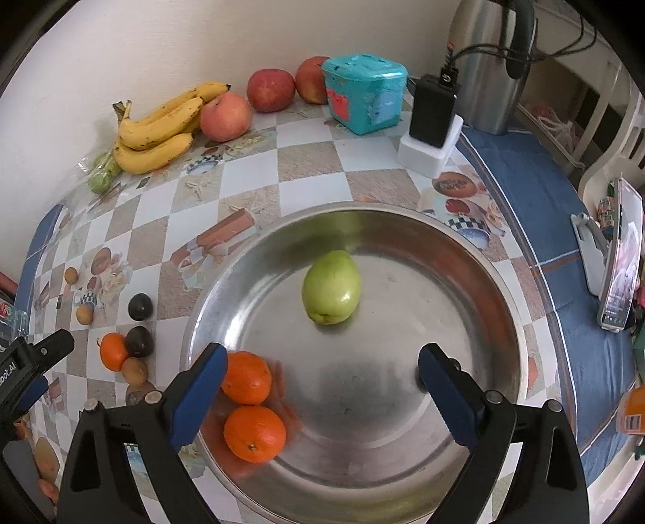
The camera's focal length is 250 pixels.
Prompt: Find the black adapter in the camera frame (x right, y down, z forward) and report its coordinates in centimeters.
Response: 9.6, -15.4, 14.8

